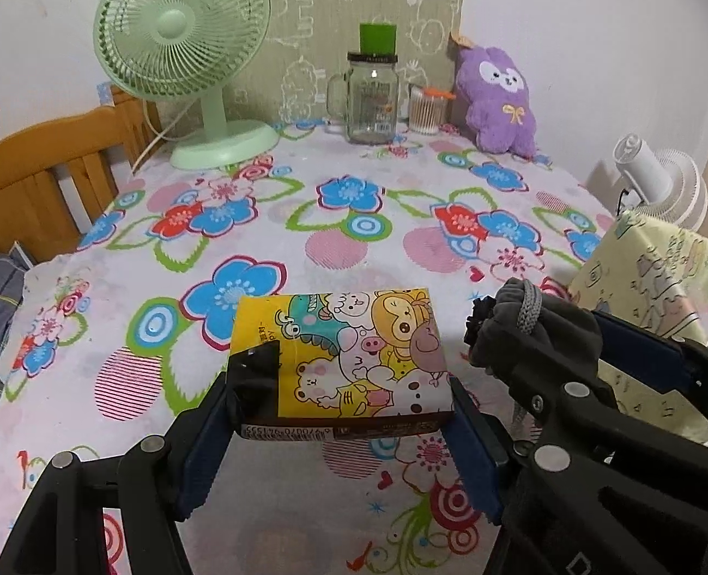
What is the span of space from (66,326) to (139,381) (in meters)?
0.11

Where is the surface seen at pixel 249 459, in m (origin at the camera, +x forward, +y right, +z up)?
(0.160, -0.056, -0.094)

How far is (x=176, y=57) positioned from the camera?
270 millimetres

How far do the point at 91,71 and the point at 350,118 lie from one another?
0.52 meters

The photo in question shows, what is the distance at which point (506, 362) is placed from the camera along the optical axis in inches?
4.12

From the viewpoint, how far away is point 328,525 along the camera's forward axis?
137 mm

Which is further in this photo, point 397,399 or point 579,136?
point 579,136

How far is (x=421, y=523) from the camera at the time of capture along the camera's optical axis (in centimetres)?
13.8

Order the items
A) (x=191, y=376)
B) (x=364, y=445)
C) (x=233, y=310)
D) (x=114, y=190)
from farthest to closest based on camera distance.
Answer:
(x=114, y=190) → (x=233, y=310) → (x=191, y=376) → (x=364, y=445)

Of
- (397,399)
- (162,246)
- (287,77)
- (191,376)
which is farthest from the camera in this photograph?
(287,77)

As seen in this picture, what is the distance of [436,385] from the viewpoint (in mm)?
102

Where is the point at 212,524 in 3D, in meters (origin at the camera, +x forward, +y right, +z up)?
(0.130, -0.071, -0.123)

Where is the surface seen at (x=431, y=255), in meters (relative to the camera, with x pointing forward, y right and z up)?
(0.287, 0.068, 0.028)

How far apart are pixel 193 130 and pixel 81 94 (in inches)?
10.66

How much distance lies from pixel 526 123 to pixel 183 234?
537mm

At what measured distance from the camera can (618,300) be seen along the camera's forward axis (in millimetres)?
174

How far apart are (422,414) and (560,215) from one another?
376mm

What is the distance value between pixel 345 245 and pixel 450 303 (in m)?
0.10

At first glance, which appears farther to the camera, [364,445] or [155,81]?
[155,81]

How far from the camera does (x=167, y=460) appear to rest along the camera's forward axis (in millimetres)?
65

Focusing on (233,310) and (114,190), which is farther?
(114,190)

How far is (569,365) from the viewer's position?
0.08m

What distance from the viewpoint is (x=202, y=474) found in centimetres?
7.1
